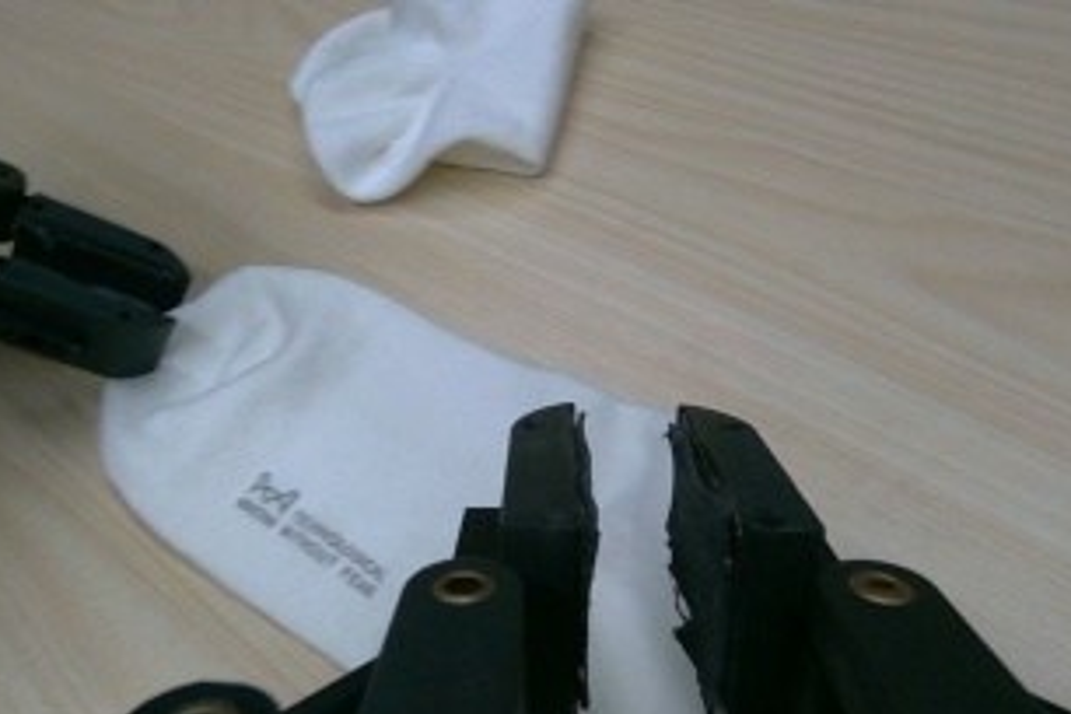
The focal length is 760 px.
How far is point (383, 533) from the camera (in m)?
0.171
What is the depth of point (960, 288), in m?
0.186
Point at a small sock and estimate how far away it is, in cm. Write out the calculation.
Position in the image: (432, 78)
Endpoints: (299, 101), (565, 101)
Span in pixels = 565 − 299 = 266 px
Physical span ≈ 8.4 cm
Depth = focal length × physical span ÷ span in pixels = 760 × 8.4 ÷ 266 = 24.0 cm
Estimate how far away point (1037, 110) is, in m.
0.214
